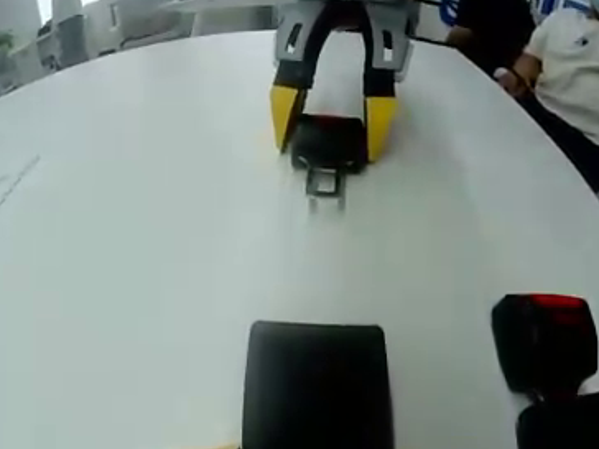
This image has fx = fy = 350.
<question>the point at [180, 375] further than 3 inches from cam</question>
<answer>Yes.</answer>
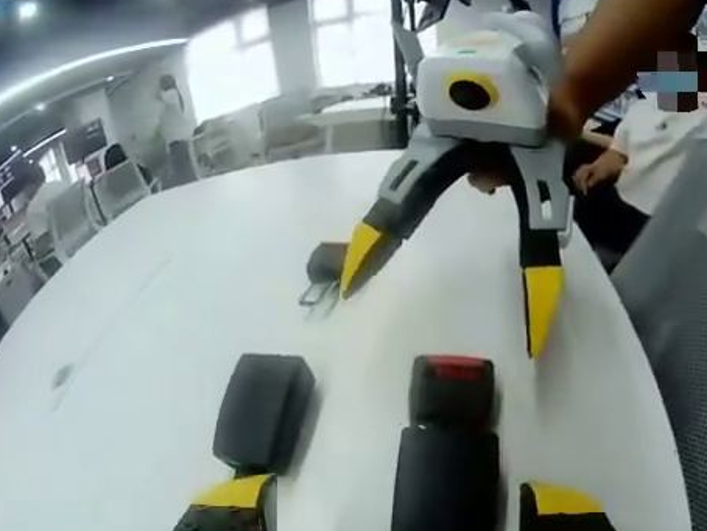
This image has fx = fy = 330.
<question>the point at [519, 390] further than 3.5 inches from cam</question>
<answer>Yes.</answer>
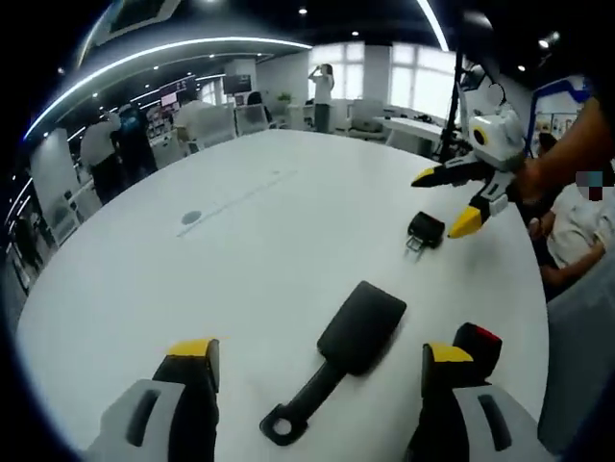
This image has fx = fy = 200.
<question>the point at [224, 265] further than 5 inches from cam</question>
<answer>Yes.</answer>
